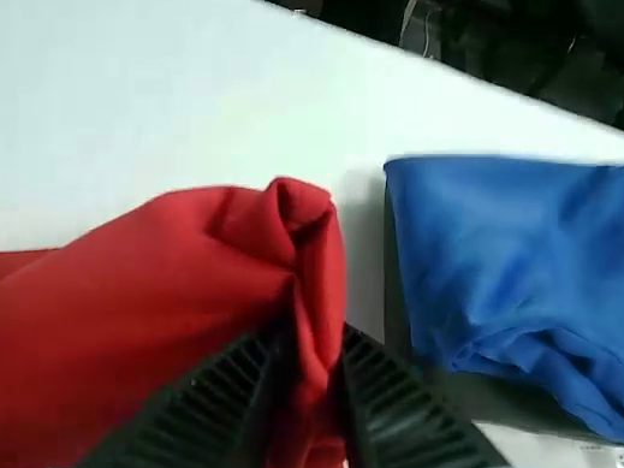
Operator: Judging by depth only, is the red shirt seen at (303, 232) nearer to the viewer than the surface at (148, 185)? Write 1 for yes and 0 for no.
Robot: 1
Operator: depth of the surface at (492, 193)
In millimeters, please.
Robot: Depth: 249 mm.
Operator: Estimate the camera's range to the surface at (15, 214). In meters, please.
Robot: Estimated at 0.241 m.
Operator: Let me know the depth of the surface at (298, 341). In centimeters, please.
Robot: I'd say 12.6 cm.
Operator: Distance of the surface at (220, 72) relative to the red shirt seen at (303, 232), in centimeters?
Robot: The distance is about 22.2 cm.
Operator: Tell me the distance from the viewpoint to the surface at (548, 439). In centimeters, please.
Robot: 23.3 cm.
